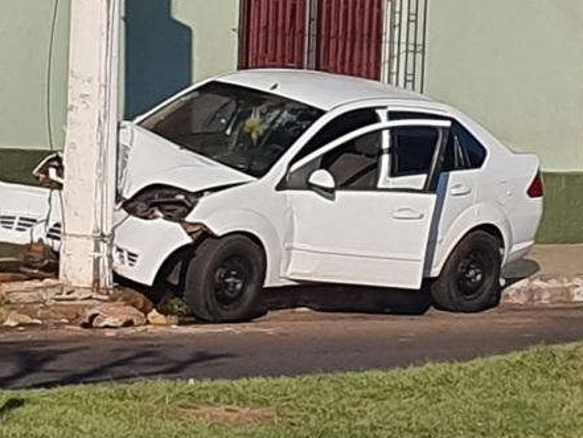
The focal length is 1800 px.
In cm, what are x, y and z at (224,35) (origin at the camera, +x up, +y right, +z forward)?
(175, -64, 1718)

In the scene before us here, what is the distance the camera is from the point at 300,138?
13313 mm

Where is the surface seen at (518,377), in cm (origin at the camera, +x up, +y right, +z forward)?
(-83, 118, 935)

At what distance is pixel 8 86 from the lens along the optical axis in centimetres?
1600

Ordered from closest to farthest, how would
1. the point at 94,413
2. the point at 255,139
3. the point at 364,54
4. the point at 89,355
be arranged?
the point at 94,413 < the point at 89,355 < the point at 255,139 < the point at 364,54

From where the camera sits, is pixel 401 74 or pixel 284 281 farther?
pixel 401 74

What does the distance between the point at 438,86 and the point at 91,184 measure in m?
6.42

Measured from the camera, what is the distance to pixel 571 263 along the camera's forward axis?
17476 millimetres

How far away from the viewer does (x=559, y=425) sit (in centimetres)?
815

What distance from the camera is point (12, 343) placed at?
466 inches

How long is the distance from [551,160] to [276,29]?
3.59m

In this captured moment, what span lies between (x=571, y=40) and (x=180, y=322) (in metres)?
8.03

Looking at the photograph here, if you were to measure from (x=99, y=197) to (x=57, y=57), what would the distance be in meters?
3.61

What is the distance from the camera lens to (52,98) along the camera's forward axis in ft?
53.1

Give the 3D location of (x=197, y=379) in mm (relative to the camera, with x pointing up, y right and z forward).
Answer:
(-894, -525, 10071)

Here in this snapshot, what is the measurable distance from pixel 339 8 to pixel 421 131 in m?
4.38

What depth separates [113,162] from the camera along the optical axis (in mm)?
13029

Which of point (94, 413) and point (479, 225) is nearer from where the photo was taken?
point (94, 413)

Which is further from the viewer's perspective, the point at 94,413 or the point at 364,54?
the point at 364,54

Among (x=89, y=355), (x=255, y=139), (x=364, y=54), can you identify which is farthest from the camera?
(x=364, y=54)

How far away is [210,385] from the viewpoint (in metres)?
8.84

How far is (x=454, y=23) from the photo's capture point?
18.6 m

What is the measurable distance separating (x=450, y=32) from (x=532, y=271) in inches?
128
